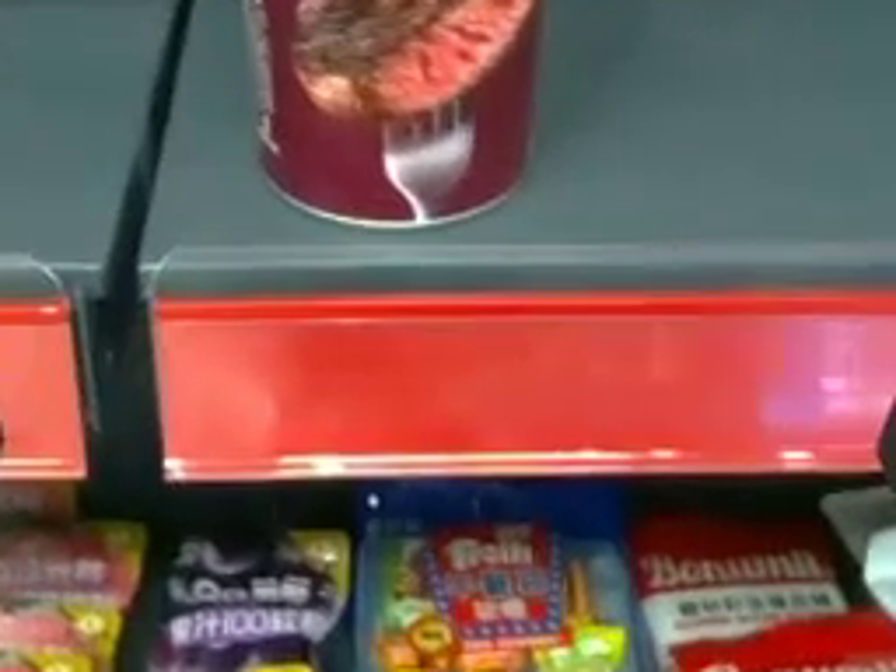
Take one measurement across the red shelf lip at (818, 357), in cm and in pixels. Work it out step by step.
Real size ≈ 4.0 cm
Opposite edges: (818, 292), (820, 471)
Apparent size = √((820 - 818)² + (471 - 292)²) = 179 px
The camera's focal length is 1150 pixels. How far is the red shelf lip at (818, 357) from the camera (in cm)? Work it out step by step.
Distance = focal length · real size / apparent size = 1150 · 4.0 / 179 = 25.7 cm
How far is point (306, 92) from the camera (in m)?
0.241
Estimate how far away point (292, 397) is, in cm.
25.0
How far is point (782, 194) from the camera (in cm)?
26.5
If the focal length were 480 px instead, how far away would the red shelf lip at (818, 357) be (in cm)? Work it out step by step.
Distance = focal length · real size / apparent size = 480 · 4.0 / 179 = 10.7 cm
